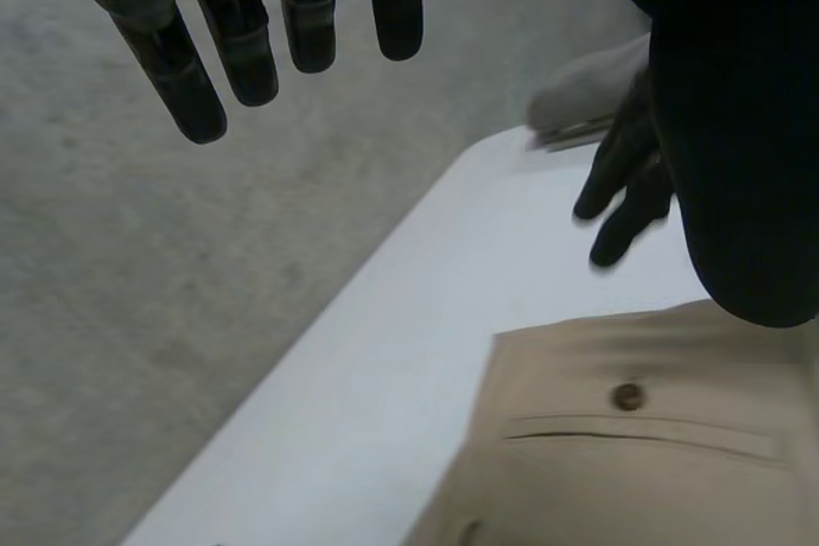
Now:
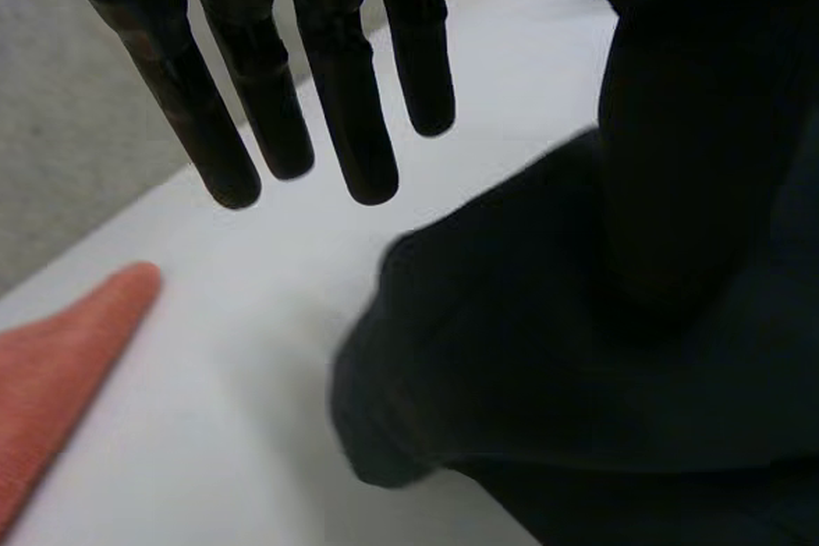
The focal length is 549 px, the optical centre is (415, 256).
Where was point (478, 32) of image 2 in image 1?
[382, 382]
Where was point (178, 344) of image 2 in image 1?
out of view
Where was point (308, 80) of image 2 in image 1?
[244, 405]
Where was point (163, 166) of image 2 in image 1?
[113, 535]
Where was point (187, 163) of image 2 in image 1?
[137, 523]
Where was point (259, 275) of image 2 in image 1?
out of view
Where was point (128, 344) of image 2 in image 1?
out of view
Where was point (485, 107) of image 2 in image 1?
[394, 513]
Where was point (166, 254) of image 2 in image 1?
out of view
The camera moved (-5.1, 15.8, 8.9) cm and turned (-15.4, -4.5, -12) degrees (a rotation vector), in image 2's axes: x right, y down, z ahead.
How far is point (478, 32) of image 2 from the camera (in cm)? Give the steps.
Same point in image 1: (382, 382)
Lens distortion: small
Without the rotation = (382, 382) rotated by (15.4, 4.5, 12) degrees = (416, 228)
Parallax in y = 228 - 32 = 196 px
Pixels from centre = 228 - 256 = -28 px
Depth = (focal length * move down - pixels from centre * move ahead) / parallax = (549 * 15.8 - (-28) * 8.9) / 196 = (8674.2 - (-249.2)) / 196 = 8923.4 / 196 = 45.5 cm
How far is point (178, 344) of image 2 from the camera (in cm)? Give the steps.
Same point in image 1: out of view, so can't triangulate
Depth ~ 27.0 cm
